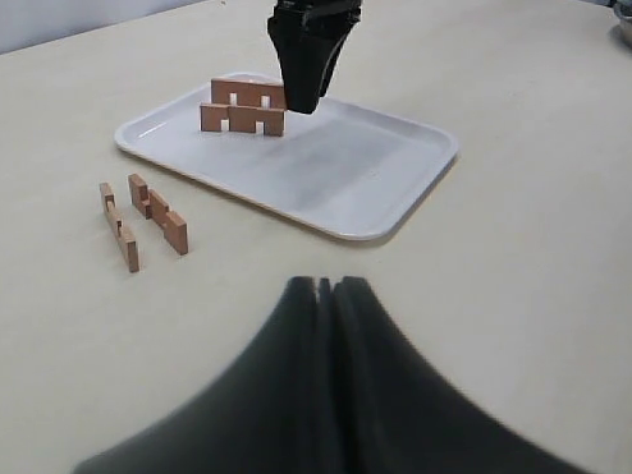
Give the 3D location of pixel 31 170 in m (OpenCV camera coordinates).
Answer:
(-0.224, -0.053, 0.506)

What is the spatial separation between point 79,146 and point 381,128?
263 mm

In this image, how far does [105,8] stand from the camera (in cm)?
77.2

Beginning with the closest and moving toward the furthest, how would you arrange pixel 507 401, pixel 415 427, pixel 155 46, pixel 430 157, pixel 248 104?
pixel 415 427 → pixel 507 401 → pixel 430 157 → pixel 248 104 → pixel 155 46

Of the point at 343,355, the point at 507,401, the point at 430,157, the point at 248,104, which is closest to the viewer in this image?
the point at 343,355

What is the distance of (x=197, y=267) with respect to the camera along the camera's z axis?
0.415 m

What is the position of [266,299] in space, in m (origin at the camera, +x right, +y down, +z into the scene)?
(-0.030, 0.038, 0.393)

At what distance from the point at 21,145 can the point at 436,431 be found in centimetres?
54.4

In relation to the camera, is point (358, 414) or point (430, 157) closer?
point (358, 414)

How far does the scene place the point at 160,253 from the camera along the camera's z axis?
0.425 meters

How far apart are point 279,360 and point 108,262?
14.00 inches

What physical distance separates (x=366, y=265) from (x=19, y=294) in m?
0.214

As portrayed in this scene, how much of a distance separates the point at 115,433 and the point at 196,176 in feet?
0.730

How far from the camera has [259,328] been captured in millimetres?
373

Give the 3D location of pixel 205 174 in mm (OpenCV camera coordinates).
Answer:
(-88, -50, 503)

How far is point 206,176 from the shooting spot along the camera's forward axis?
491 mm

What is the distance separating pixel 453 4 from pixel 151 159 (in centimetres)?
56.9

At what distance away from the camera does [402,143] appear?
548mm

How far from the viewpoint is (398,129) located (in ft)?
1.854

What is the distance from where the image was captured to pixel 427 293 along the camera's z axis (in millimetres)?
399

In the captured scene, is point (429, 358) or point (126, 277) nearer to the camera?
point (429, 358)

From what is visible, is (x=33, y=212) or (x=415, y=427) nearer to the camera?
(x=415, y=427)

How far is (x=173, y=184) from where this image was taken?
0.492 metres
